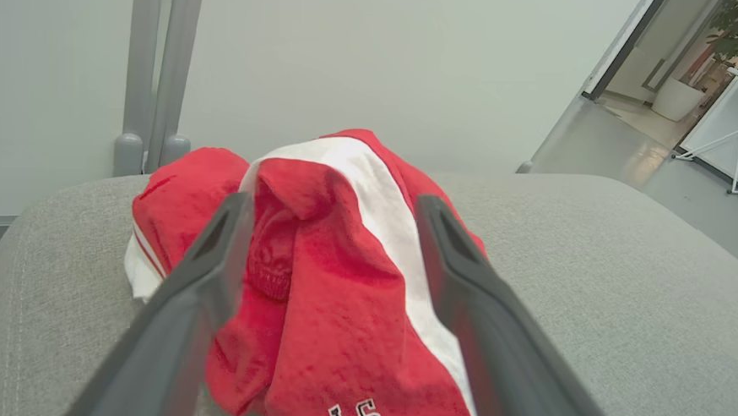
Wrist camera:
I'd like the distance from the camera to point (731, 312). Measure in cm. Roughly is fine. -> roughly 58 cm
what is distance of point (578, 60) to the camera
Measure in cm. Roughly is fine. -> roughly 101 cm
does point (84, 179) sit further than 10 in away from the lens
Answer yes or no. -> yes
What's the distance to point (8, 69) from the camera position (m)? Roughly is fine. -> roughly 0.44 m
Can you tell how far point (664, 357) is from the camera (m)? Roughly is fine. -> roughly 0.44 m
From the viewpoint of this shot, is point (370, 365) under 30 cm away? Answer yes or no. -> yes
